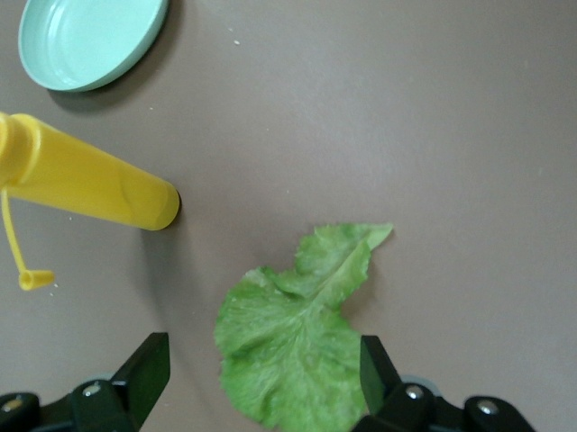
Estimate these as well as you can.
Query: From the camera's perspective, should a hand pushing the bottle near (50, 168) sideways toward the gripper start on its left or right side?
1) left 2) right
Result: 1
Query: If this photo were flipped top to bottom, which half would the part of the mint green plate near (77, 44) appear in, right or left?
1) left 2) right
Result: 1
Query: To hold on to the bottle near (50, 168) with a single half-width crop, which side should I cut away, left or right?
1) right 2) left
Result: 1
